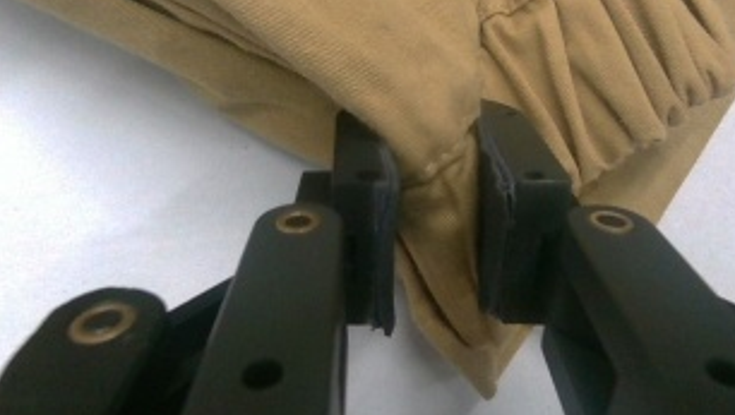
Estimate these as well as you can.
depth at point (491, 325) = 90 mm.
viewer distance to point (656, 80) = 86 mm.
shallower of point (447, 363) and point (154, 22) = Point (154, 22).
